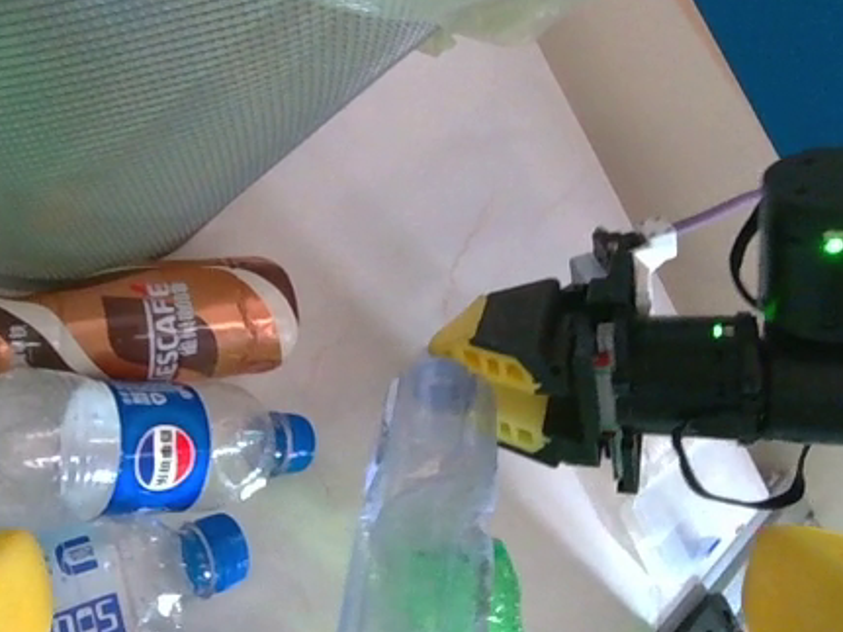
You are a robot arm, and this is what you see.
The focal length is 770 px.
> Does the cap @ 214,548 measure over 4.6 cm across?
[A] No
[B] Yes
A
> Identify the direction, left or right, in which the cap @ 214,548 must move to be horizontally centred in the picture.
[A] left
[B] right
B
